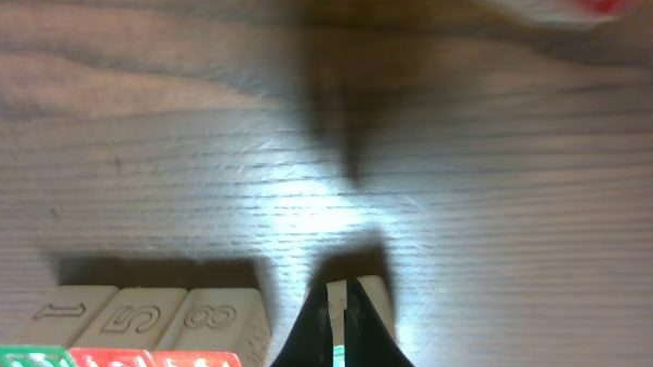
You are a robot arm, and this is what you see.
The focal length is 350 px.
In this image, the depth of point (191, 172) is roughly 11.9 centimeters.
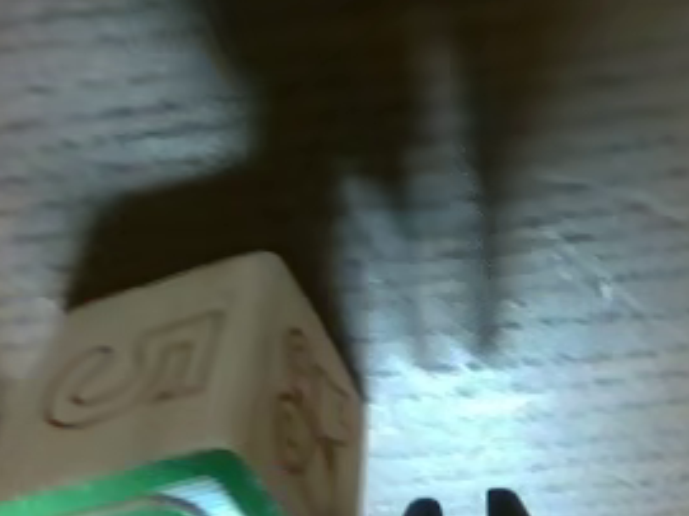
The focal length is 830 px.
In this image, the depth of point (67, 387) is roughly 9.3 centimeters.
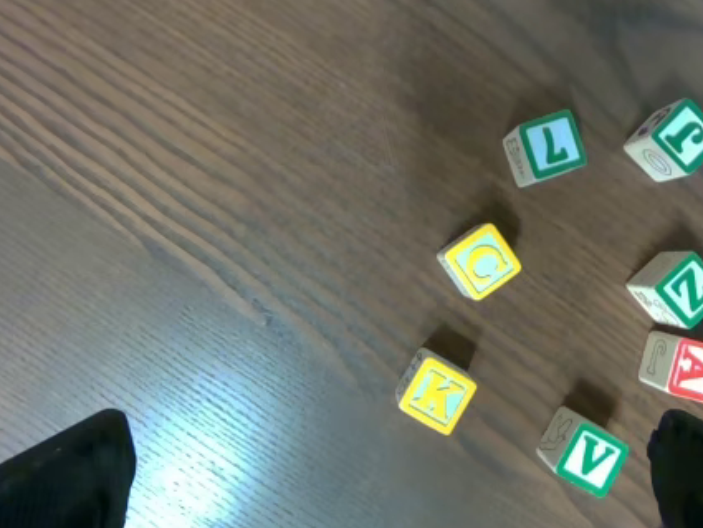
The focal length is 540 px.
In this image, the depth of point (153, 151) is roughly 30.2 centimeters.
